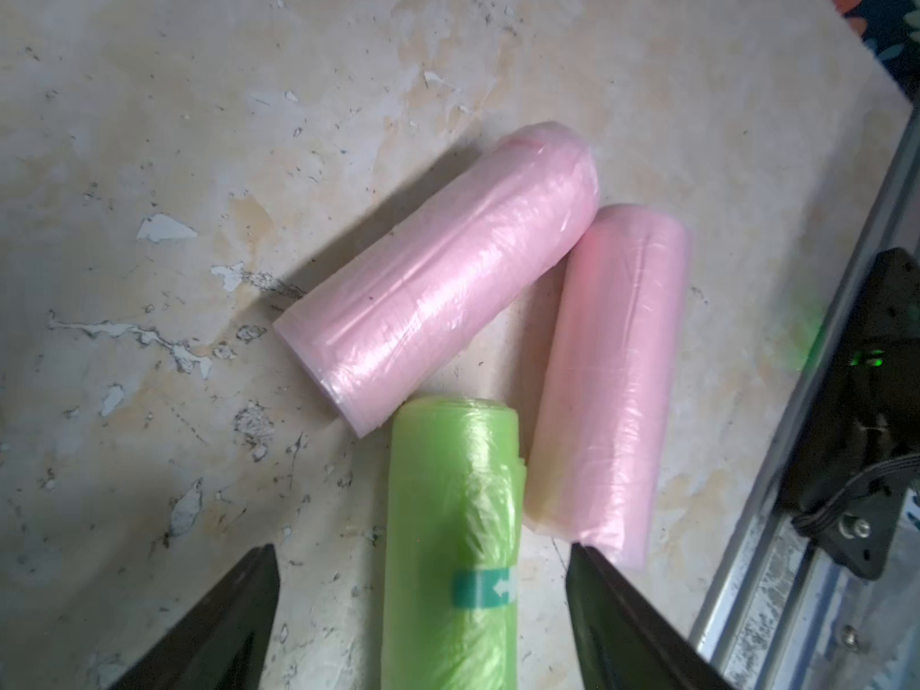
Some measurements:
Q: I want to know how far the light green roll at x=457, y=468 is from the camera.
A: ~128 mm
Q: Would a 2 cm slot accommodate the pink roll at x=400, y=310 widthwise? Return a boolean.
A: false
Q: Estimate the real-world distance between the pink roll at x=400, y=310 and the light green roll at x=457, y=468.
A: ~53 mm
